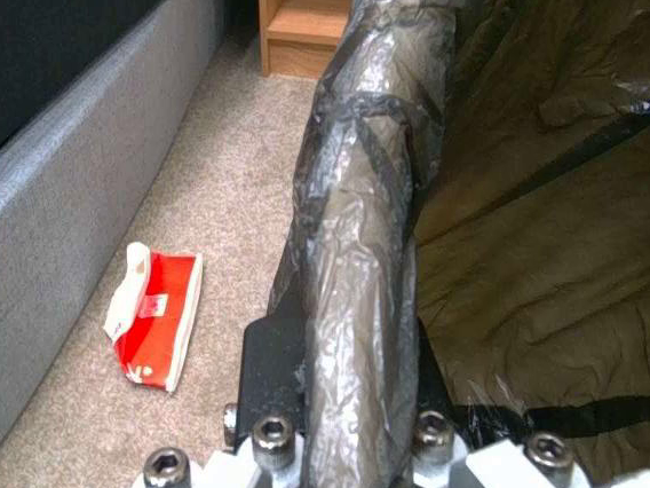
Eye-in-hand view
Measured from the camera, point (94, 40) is 620 mm away.
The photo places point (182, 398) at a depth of 580 mm.
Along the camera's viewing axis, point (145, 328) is 618 mm out.
